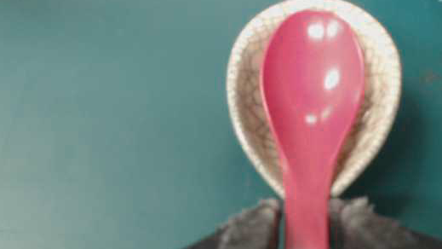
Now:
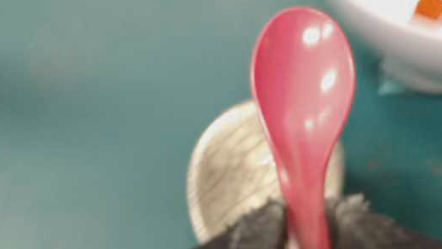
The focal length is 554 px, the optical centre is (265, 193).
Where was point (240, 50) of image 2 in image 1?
out of view
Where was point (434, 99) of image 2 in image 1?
out of view
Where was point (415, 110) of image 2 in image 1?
out of view
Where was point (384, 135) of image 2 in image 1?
out of view
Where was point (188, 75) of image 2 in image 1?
out of view
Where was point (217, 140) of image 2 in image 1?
[255, 37]
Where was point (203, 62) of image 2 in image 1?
out of view
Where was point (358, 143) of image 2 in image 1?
[411, 54]
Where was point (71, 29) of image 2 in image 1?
out of view
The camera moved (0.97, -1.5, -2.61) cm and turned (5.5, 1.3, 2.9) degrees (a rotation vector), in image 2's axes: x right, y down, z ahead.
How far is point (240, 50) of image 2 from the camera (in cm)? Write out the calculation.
In image 1: out of view, so can't triangulate
Estimated depth ≈ 30.5 cm
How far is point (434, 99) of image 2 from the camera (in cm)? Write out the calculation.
In image 1: out of view, so can't triangulate
Estimated depth ≈ 28.3 cm
